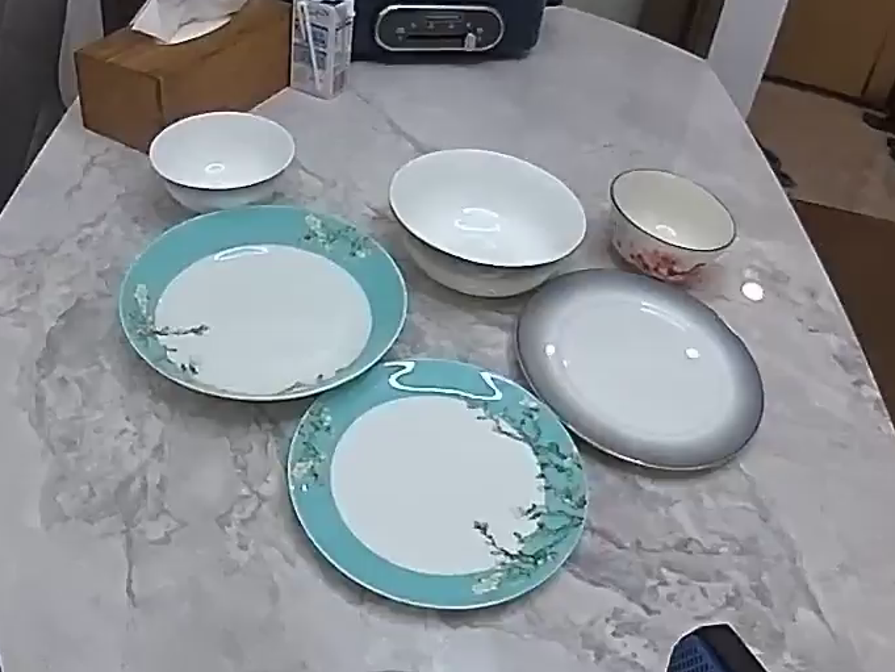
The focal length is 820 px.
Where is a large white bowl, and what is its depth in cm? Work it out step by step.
Pixel: (485, 220)
Opposite edges: (394, 176), (563, 261)
Apparent size = √((563 - 394)² + (261 - 176)²) = 189 px
Real size ≈ 16.3 cm
Depth = focal length × real size / apparent size = 820 × 16.3 / 189 = 70.7 cm
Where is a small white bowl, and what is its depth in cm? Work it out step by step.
Pixel: (222, 161)
Opposite edges: (154, 167), (294, 152)
Apparent size = √((294 - 154)² + (167 - 152)²) = 141 px
Real size ≈ 12.3 cm
Depth = focal length × real size / apparent size = 820 × 12.3 / 141 = 71.5 cm
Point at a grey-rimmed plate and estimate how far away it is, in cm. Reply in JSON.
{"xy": [640, 368], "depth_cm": 61.0}
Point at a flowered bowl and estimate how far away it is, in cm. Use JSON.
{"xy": [669, 226], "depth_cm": 69.4}
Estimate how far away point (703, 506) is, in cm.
53.1
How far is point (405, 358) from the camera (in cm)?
58.3
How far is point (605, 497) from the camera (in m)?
0.530
